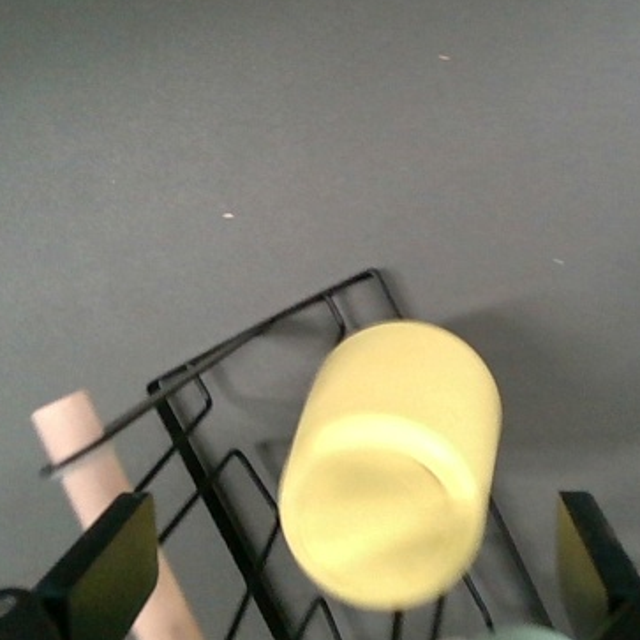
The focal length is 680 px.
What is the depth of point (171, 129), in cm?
33.6
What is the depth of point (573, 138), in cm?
32.0
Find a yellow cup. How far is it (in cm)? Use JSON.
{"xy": [392, 459], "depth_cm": 18.4}
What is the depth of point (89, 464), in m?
0.169
